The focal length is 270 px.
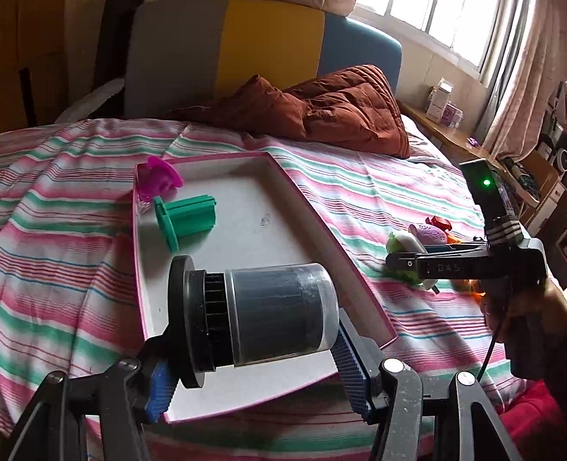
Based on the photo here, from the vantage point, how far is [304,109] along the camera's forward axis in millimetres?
503

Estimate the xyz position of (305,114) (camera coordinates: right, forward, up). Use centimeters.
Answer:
(4.8, 50.2, 23.6)

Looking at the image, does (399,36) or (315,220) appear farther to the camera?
(399,36)

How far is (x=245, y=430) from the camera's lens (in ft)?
0.489

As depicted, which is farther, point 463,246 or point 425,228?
point 425,228

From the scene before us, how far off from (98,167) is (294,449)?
43.3cm

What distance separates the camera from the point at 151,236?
25.3 cm

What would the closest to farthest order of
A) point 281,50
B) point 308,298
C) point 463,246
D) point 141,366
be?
point 141,366 → point 308,298 → point 463,246 → point 281,50

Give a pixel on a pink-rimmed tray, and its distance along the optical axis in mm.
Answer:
(347, 269), 251 mm

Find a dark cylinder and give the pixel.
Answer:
(262, 314)

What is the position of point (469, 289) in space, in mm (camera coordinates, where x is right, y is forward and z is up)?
(284, 320, -84)

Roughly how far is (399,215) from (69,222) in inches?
18.87

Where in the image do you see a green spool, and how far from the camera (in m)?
(184, 217), 0.243 m

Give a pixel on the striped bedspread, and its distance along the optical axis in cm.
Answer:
[47,209], 25.0 cm

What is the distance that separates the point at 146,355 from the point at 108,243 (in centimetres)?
21.4

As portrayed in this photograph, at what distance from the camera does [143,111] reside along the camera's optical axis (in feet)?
2.881

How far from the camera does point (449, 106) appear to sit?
1.134m

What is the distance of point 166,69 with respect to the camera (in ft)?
2.631

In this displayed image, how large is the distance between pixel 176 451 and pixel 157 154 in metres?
0.392

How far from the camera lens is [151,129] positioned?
431 mm

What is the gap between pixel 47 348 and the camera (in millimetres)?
138
